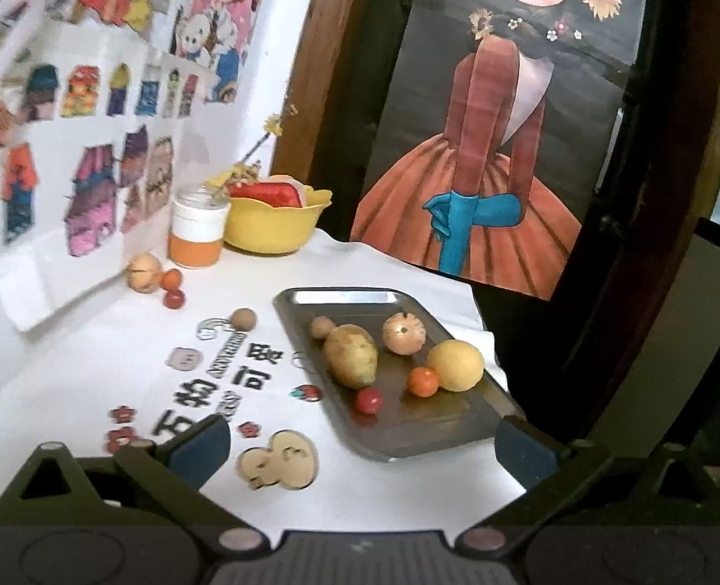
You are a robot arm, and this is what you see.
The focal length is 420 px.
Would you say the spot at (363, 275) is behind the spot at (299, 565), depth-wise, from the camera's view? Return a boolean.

true

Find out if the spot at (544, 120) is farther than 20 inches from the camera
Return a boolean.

true

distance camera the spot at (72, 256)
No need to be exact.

about 13 inches

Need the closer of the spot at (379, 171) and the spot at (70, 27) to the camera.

the spot at (70, 27)

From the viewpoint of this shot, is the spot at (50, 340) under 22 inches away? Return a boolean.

true

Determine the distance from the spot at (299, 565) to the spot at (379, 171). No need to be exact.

about 40 inches

